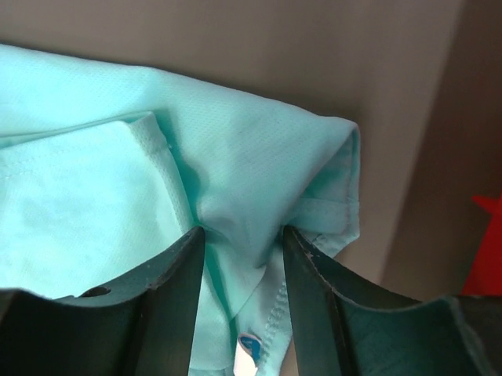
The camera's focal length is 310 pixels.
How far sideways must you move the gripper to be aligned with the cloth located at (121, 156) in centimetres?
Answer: 5.6 left
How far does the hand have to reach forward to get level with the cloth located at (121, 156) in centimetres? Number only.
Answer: 2.3
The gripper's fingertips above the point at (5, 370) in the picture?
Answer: yes
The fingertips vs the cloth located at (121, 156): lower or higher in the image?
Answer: lower
